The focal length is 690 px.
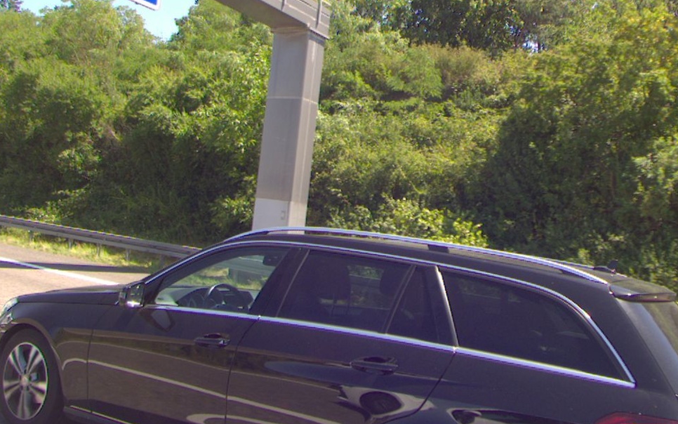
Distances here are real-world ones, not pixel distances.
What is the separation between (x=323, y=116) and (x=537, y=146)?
8.43 metres

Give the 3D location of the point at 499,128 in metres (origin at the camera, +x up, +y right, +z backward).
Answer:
(2.13, 4.31, -18.40)

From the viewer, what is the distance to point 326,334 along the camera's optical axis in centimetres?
381

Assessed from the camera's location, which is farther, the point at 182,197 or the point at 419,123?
the point at 182,197

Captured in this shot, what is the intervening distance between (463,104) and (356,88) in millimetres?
4801

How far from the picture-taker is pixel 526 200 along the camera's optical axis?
58.9ft

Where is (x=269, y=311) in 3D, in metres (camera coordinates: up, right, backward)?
(-0.49, -0.35, -3.55)

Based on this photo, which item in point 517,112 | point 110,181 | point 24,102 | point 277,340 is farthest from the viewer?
point 24,102

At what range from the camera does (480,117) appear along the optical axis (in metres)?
22.4

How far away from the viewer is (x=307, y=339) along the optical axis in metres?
3.44

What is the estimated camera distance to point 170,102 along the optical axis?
80.8 feet

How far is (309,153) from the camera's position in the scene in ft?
63.2

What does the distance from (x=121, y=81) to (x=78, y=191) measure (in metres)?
8.48

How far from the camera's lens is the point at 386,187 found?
2038 cm

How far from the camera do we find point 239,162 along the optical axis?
21734 millimetres

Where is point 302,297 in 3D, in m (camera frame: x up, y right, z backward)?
(-0.42, -0.18, -3.47)

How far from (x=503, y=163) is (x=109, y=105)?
17.4 metres

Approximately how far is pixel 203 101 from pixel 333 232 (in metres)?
7.35

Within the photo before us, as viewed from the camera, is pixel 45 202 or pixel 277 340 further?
pixel 45 202

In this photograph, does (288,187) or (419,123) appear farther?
(419,123)

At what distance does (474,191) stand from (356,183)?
359 centimetres

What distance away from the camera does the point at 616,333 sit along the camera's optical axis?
264 centimetres

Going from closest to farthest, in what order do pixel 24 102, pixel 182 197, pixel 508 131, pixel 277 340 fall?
pixel 277 340 < pixel 508 131 < pixel 182 197 < pixel 24 102
